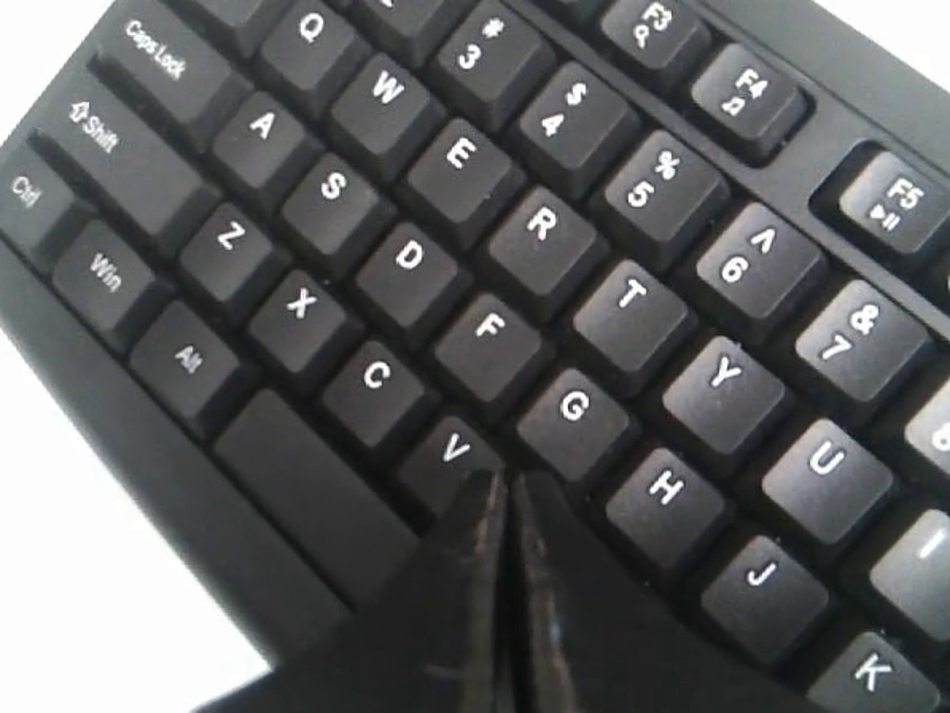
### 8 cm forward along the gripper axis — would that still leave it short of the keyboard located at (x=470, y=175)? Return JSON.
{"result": false}

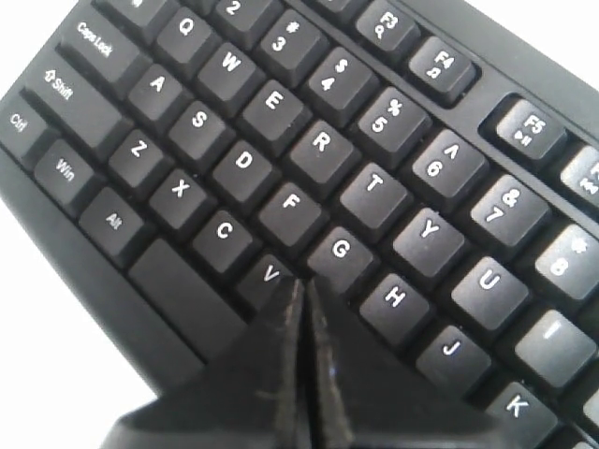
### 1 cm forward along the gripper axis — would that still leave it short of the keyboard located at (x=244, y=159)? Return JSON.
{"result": true}

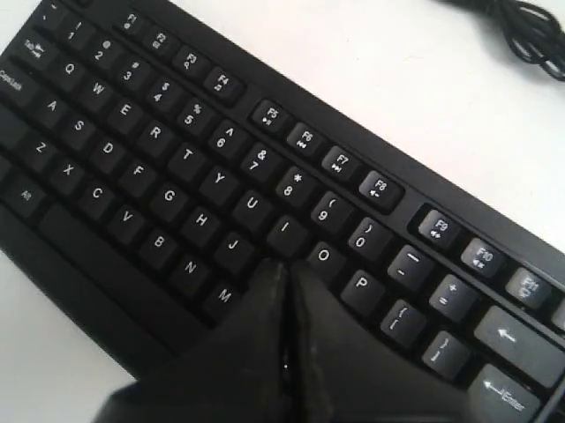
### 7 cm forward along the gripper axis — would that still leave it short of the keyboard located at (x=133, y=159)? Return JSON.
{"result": true}

